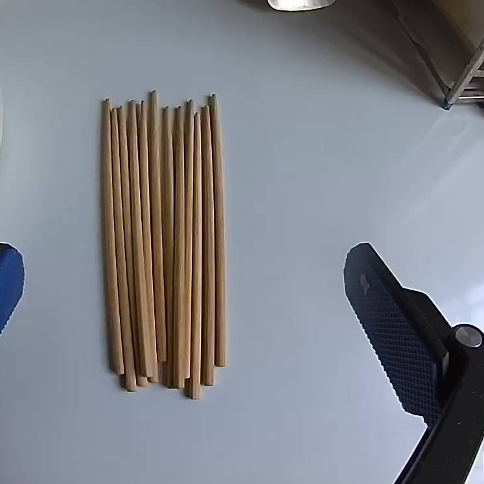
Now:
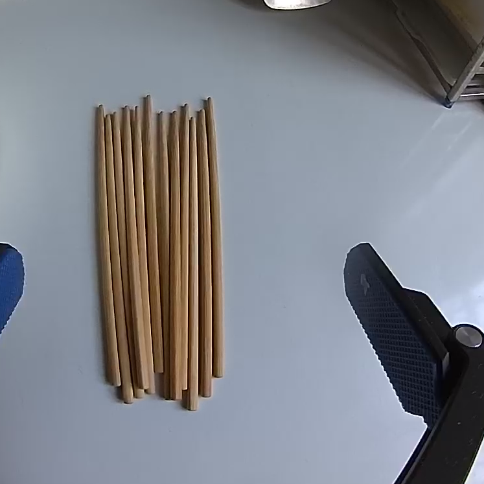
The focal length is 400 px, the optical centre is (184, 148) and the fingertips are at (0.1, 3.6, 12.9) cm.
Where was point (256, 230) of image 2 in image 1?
[259, 224]
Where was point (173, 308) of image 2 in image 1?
[177, 299]
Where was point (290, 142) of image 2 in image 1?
[293, 140]
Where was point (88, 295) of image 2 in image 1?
[93, 286]
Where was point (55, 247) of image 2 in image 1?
[60, 239]
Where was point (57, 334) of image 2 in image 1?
[61, 324]
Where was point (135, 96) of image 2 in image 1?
[142, 92]
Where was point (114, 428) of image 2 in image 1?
[115, 418]
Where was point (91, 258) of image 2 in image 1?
[96, 250]
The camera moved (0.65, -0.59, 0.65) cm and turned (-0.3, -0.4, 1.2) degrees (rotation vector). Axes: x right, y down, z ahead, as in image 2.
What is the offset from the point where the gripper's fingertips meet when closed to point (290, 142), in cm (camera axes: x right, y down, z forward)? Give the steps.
In image 1: (293, 140)
Lens distortion: small
With the camera's turn undone = (293, 140) rotated by (0.3, 0.4, -1.2) degrees = (296, 136)
Parallax in x = 296 - 290 = 6 px, too small to triangulate
Estimated depth ≈ 34.4 cm
Right of the camera ≈ 9.3 cm
Down from the camera ≈ -0.5 cm
Offset = (right, down, depth) - fingertips = (9.3, -0.5, 34.4) - (0.1, 3.6, 12.9) = (9.2, -4.1, 21.5) cm
Would closing now pinch that exact spot? no
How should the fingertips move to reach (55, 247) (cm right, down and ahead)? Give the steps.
In image 1: (60, 239)
Lens distortion: too large to triangulate
Estimated depth ≈ 28.7 cm
Right of the camera ≈ -9.9 cm
Down from the camera ≈ 7.5 cm
Offset = (right, down, depth) - fingertips = (-9.9, 7.5, 28.7) - (0.1, 3.6, 12.9) = (-10.0, 3.9, 15.8) cm
Would closing now pinch that exact spot? no
